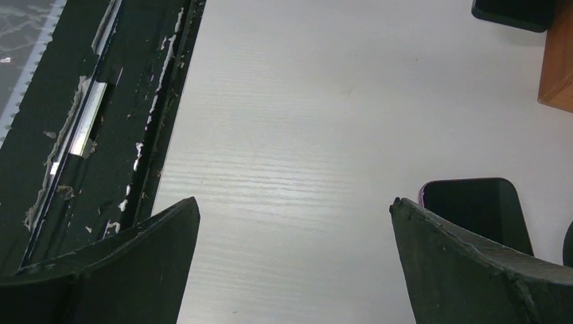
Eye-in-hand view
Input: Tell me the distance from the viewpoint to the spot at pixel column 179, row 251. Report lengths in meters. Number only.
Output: 0.126
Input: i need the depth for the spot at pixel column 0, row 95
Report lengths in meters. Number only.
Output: 0.303
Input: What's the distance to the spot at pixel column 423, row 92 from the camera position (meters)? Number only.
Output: 0.291
